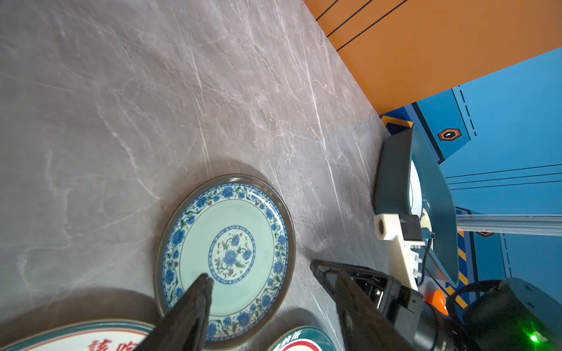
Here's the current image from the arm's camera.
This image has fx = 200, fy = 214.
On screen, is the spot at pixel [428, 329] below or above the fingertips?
Below

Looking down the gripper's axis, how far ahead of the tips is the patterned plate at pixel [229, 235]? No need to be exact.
97 millimetres

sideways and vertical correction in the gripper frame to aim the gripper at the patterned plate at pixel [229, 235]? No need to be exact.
Left by 45 millimetres, down by 61 millimetres

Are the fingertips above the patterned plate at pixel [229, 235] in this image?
No

